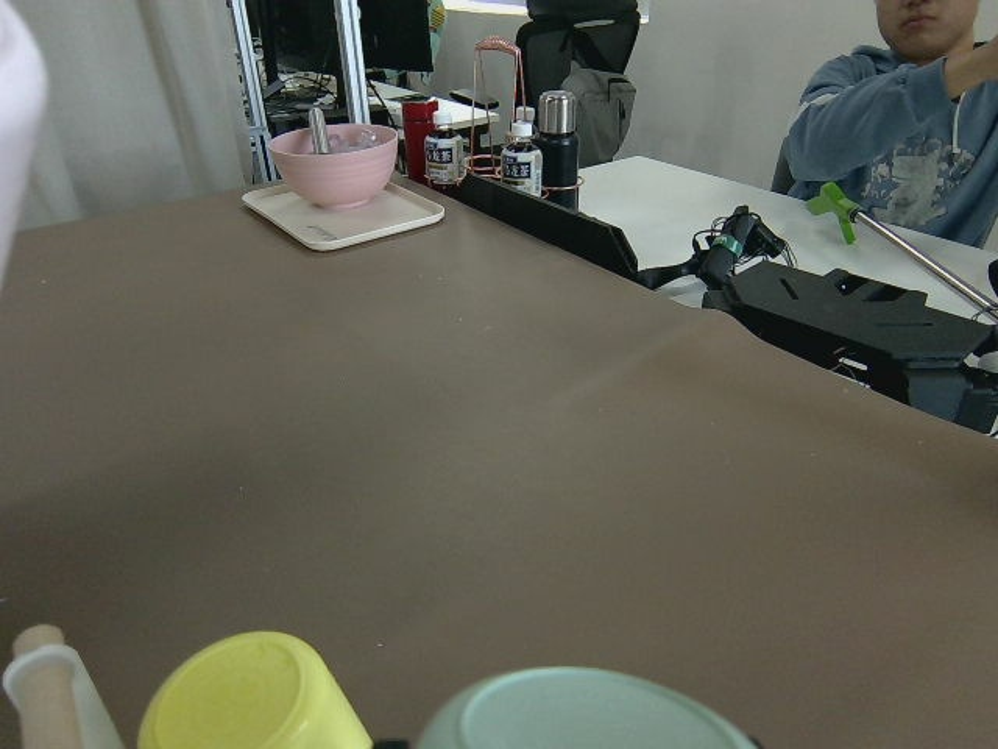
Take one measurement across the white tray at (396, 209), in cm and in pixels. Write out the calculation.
Real size: about 26.3 cm
Opposite edges: (266, 218), (442, 215)
Size in pixels = sqrt((442 - 266)^2 + (218 - 215)^2) = 176 px
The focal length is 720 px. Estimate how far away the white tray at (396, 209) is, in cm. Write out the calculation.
Distance from the camera = focal length * real size / size in pixels = 720 * 26.3 / 176 = 107.6 cm
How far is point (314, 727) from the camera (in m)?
0.21
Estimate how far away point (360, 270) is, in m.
0.92
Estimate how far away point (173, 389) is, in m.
0.68
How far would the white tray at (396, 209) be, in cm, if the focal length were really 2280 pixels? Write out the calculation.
Distance from the camera = focal length * real size / size in pixels = 2280 * 26.3 / 176 = 340.7 cm
